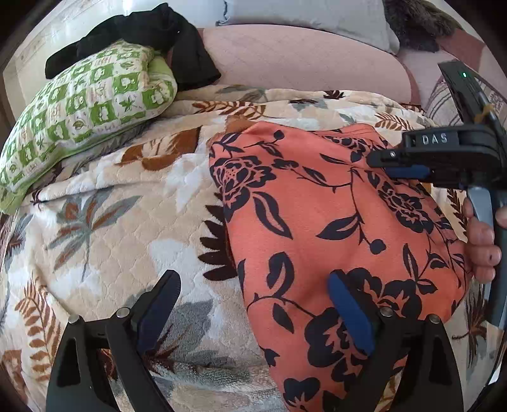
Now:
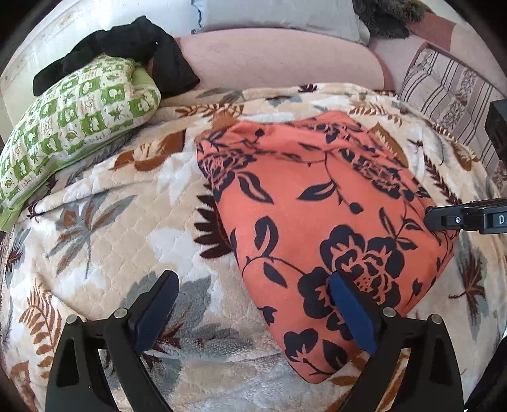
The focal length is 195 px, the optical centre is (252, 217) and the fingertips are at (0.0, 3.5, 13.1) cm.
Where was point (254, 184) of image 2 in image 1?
[272, 211]
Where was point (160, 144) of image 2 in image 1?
[172, 141]
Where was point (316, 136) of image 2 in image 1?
[341, 150]
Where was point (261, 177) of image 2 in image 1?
[280, 202]
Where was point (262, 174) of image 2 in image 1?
[281, 198]
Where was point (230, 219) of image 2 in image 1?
[240, 247]
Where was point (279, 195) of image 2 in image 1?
[299, 226]
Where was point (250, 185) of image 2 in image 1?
[266, 211]
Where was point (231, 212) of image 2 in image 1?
[243, 239]
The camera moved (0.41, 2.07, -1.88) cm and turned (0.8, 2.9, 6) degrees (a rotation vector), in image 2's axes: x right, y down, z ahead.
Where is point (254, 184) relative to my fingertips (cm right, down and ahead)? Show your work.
In image 1: (272, 211)
Lens distortion: small
With the camera's turn undone = (272, 211) rotated by (-0.8, -2.9, -6) degrees = (261, 212)
Parallax in y = 212 - 184 = 28 px
Pixels from centre = 212 - 217 = -5 px
Depth = (focal length × move down - pixels from centre × move ahead) / parallax = (195 × 2.07 - (-5) × (-1.88)) / 28 = (403.65 - 9.4) / 28 = 394.25 / 28 = 14.1 cm
Right of the camera = (x - centre x) × depth / focal length = (254 - 252) × 14.1 / 195 = 0.1 cm
Down from the camera = (y - centre y) × depth / focal length = (184 - 217) × 14.1 / 195 = -2.4 cm
From the fingertips = (right, down, depth) - fingertips = (0.1, -2.4, 14.1) - (0.0, 3.5, 13.1) = (0.1, -5.9, 1.0) cm
Between the fingers? no
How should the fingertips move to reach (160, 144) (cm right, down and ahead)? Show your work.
In image 1: (172, 141)
Lens distortion: too large to triangulate
Depth by eye ≈ 25.7 cm
Right of the camera ≈ -14.0 cm
Down from the camera ≈ -11.2 cm
From the fingertips = (right, down, depth) - fingertips = (-14.0, -11.2, 25.7) - (0.0, 3.5, 13.1) = (-14.0, -14.7, 12.6) cm
Between the fingers? no
